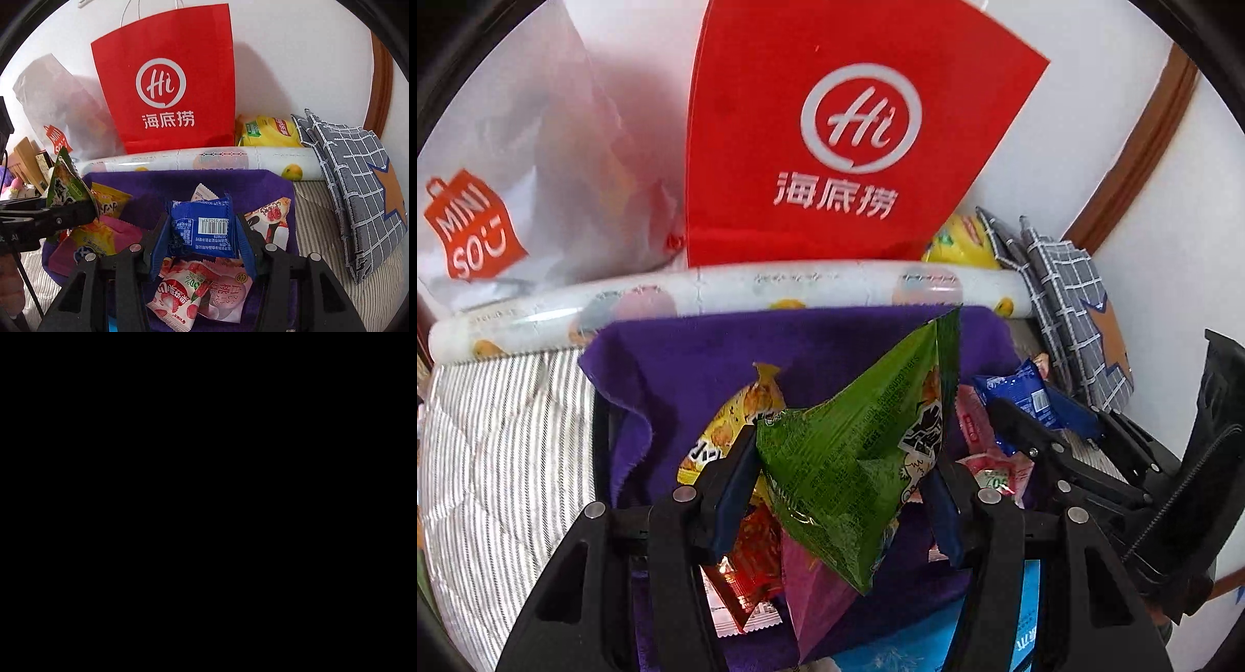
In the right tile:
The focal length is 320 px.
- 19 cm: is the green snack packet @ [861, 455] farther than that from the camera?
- No.
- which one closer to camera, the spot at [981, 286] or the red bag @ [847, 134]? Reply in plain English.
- The red bag @ [847, 134], I think.
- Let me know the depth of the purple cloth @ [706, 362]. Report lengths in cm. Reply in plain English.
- Somewhere near 19.8 cm.
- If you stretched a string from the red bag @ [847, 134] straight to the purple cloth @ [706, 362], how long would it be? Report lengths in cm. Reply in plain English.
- ~18.0 cm
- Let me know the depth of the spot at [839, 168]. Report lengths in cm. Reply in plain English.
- I'd say 19.9 cm.
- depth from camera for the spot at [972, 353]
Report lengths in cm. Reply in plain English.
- Looks like 28.1 cm.
